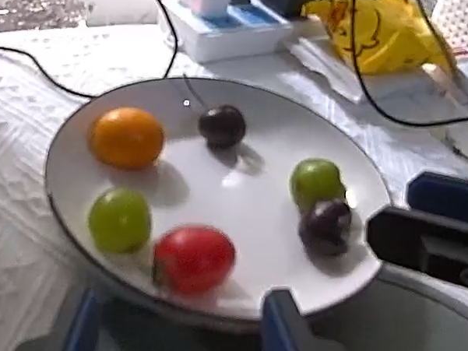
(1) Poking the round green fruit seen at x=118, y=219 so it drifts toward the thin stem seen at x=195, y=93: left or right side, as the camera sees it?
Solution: left
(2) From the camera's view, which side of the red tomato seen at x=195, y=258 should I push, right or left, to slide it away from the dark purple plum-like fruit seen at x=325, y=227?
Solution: right
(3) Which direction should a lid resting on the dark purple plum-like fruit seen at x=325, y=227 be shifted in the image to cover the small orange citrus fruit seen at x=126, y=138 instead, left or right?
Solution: left
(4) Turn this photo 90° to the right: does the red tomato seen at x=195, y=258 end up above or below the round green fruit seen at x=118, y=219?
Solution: below
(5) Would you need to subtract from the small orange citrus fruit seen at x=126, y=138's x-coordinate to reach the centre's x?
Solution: no
